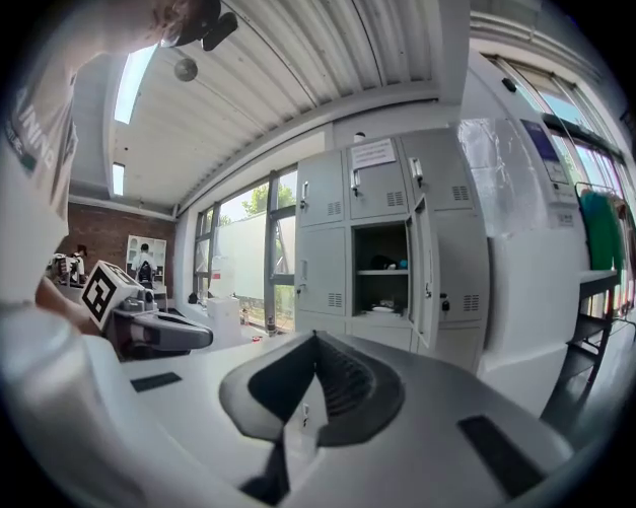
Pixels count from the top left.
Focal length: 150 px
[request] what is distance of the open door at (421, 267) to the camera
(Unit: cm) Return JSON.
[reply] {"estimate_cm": 45.2}
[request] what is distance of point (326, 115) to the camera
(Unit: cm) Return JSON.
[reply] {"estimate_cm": 126.9}
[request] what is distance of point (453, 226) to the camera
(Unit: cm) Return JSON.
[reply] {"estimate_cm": 49.4}
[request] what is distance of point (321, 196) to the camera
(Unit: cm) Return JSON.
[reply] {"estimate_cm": 79.3}
